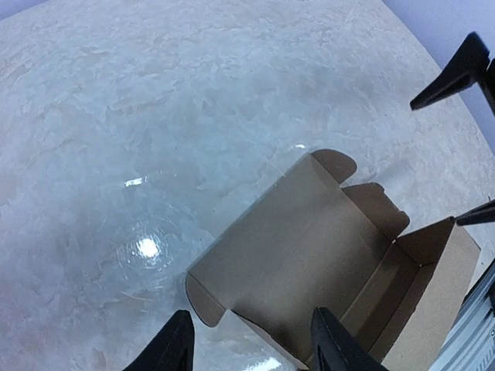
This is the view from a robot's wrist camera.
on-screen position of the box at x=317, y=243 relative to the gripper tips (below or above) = Above
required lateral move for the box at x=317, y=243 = Right
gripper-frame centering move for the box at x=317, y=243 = Right by 6.8 centimeters and down by 8.0 centimeters
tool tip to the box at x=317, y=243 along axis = 14.8 centimeters
